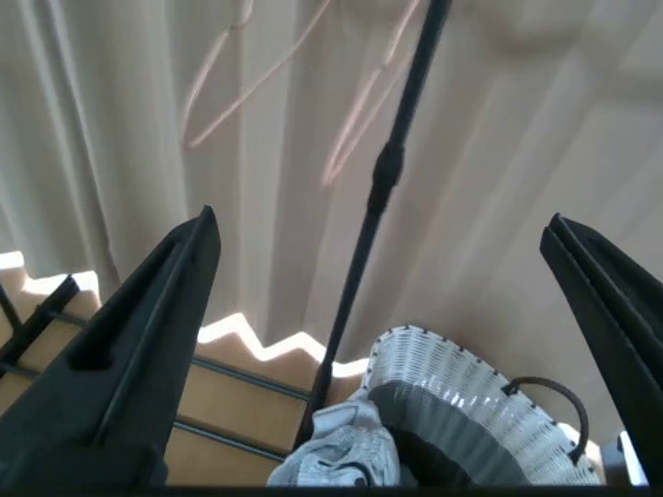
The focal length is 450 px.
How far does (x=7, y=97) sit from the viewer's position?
773 mm

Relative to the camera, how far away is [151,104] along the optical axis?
78.8 cm

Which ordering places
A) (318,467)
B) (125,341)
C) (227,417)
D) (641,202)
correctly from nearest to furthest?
(125,341)
(318,467)
(641,202)
(227,417)

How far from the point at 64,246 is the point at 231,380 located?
19.53 inches

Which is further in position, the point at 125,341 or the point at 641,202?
the point at 641,202

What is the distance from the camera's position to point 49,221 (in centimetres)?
99.8

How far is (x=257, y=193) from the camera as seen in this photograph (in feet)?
2.914

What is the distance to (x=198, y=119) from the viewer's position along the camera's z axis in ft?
2.487

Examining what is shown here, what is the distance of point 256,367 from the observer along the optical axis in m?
1.124

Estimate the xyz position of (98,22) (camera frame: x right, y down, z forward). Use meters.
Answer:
(-0.336, -0.327, 0.665)

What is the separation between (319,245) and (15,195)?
2.074 feet

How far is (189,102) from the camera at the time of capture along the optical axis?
74.1cm

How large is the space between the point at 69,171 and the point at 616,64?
3.178 feet

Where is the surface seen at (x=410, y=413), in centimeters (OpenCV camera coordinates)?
(16.1, 33.4, 90.1)

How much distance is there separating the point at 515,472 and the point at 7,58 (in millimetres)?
1095

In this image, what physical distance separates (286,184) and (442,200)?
29.3cm

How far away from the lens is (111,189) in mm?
907

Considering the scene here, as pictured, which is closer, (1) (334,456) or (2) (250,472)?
(1) (334,456)

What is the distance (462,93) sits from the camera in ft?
2.197

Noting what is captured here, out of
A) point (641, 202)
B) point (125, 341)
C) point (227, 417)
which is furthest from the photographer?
point (227, 417)

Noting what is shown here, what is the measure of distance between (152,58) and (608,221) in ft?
2.723

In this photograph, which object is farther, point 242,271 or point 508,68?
point 242,271

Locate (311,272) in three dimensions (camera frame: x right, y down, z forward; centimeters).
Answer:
(-4.4, 5.6, 103.3)
